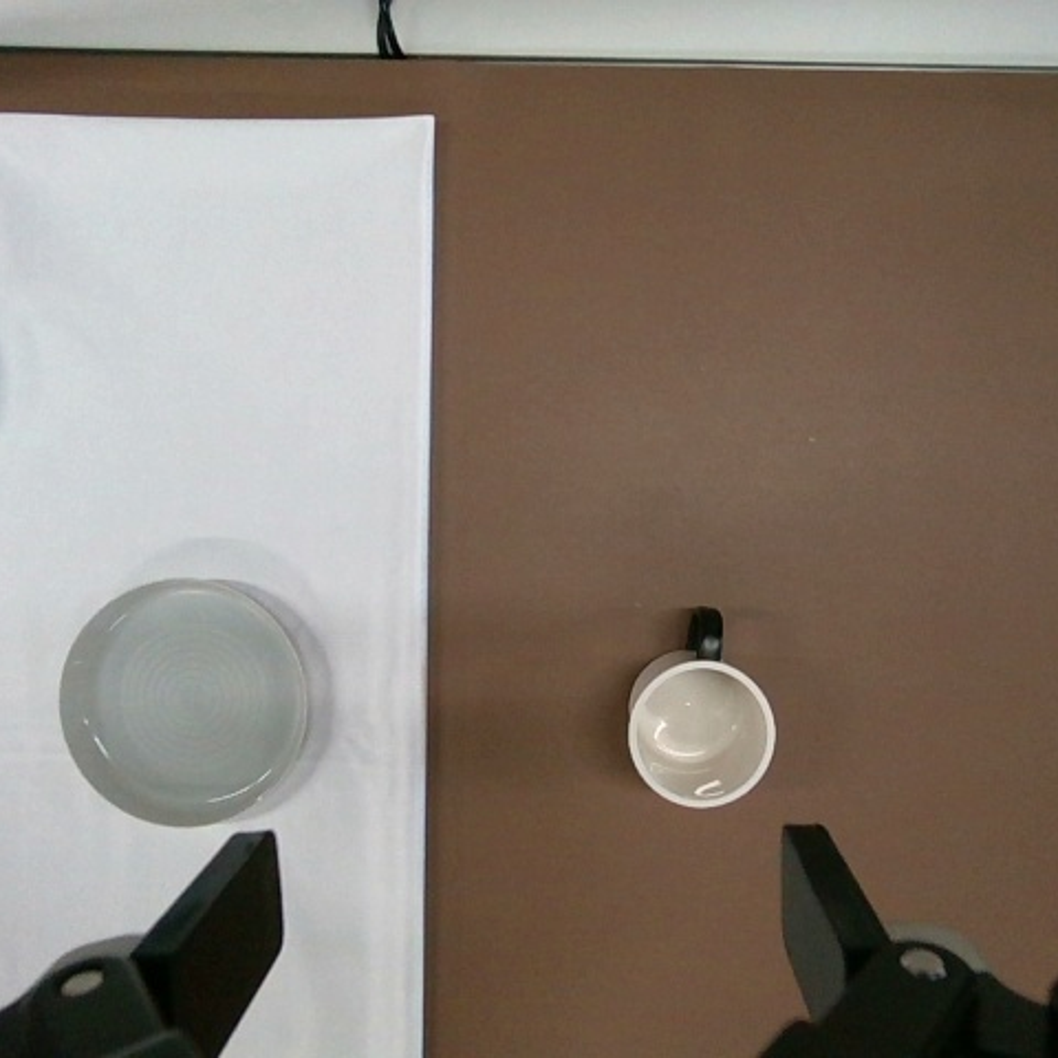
- how wide the gray plate is?
A. 598 mm
B. 190 mm
C. 409 mm
D. 279 mm
- B. 190 mm
- need distance the gray plate at (x=186, y=702) to the white mug at (x=702, y=728)
A. 386 mm
B. 195 mm
- A. 386 mm
